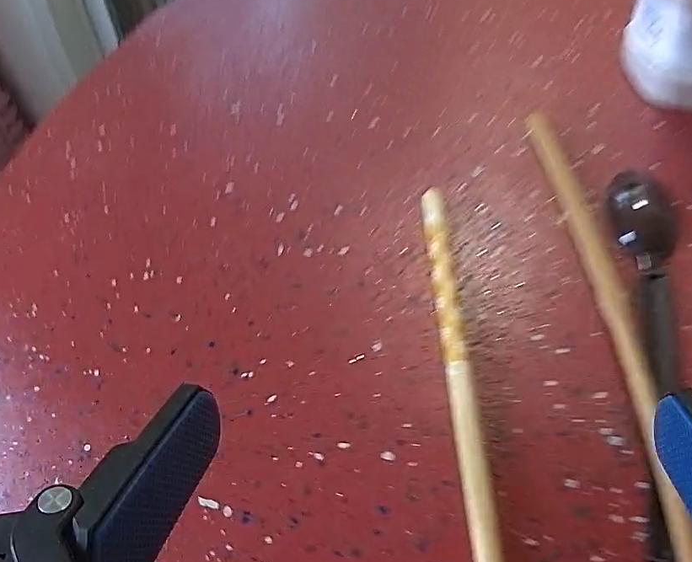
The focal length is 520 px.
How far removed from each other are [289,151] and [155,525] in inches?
9.22

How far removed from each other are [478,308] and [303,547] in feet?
0.375

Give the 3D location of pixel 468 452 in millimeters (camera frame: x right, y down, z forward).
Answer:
(39, 58, 163)

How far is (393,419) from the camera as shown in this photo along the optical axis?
18.3cm

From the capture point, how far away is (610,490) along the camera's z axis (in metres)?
0.151

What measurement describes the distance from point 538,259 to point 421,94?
142mm

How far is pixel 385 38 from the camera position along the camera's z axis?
1.165 feet

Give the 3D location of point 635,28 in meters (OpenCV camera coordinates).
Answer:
(0.183, -0.164, 0.270)

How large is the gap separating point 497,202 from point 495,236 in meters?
0.022

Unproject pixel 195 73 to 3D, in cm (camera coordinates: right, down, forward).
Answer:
(-11.9, -15.3, 36.2)

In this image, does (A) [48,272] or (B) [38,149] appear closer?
(A) [48,272]

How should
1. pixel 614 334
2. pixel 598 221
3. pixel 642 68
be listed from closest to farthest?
pixel 614 334 → pixel 598 221 → pixel 642 68

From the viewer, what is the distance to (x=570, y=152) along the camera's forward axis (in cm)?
25.6

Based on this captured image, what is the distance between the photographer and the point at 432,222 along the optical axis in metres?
0.228

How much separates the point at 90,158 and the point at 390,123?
0.661 feet

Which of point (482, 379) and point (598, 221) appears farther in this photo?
point (598, 221)

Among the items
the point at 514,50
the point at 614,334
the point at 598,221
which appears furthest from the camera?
the point at 514,50

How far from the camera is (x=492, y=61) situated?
0.319 metres

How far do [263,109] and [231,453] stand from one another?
0.216 metres

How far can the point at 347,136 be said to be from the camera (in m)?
0.286

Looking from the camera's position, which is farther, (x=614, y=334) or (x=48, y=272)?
(x=48, y=272)

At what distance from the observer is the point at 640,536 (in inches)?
5.46

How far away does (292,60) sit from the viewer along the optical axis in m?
0.352
